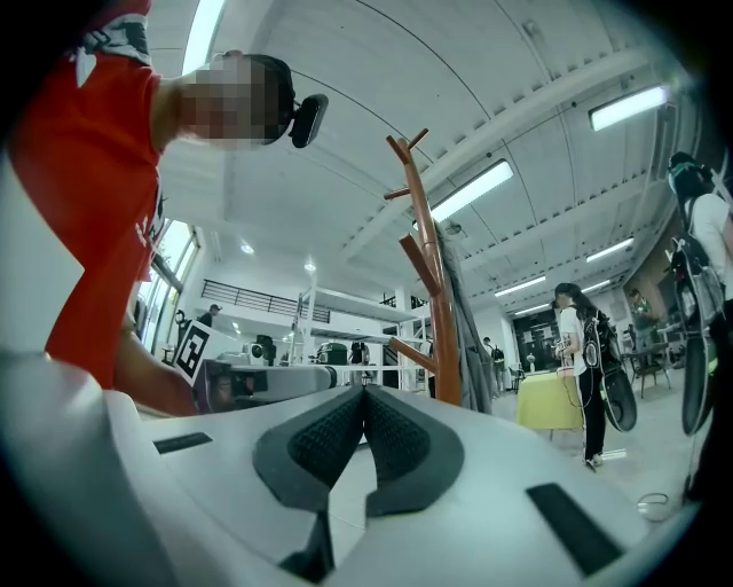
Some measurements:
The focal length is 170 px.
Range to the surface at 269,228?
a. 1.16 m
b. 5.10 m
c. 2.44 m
c.
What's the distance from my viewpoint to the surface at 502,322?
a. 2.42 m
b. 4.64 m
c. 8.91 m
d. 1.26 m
b.
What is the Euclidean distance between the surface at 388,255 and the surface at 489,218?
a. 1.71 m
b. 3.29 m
a.
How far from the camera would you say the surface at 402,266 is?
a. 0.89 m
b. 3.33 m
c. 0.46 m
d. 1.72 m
b.
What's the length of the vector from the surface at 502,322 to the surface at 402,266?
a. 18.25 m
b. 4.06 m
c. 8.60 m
b.
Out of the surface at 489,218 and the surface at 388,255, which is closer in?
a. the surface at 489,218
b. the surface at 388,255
a.
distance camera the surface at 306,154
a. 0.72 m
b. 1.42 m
b.
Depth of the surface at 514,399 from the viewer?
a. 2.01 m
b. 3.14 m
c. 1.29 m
b.
